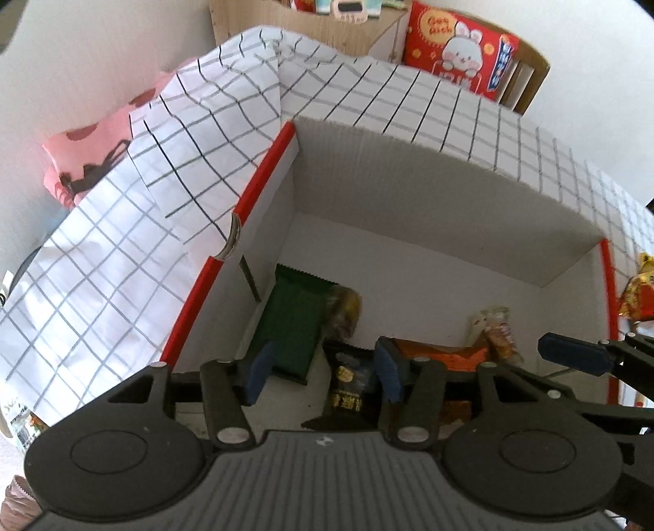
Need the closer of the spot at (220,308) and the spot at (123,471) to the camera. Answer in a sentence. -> The spot at (123,471) is nearer the lens.
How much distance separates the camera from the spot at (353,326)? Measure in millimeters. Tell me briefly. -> 234 millimeters, roughly.
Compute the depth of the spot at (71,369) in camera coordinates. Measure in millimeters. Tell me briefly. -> Looks like 199 millimeters.
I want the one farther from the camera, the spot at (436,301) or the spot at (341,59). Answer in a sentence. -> The spot at (341,59) is the more distant one.
